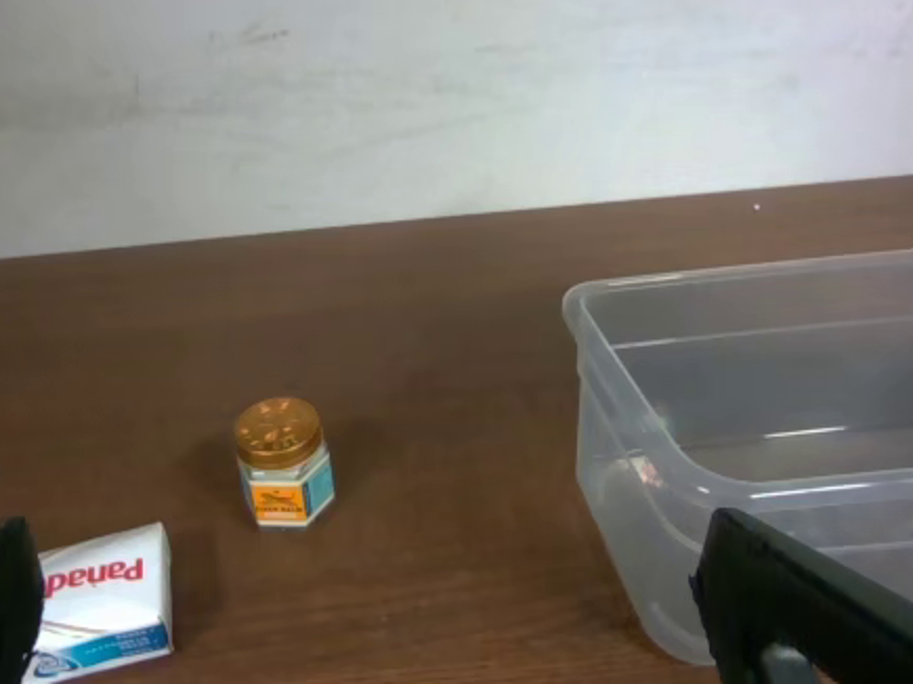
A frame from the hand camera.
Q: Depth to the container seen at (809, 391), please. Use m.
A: 0.325m
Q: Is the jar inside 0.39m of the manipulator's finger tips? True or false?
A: True
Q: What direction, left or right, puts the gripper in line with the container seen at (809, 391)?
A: Right
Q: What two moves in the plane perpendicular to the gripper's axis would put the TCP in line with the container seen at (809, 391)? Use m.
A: 0.208m right / 0.107m down
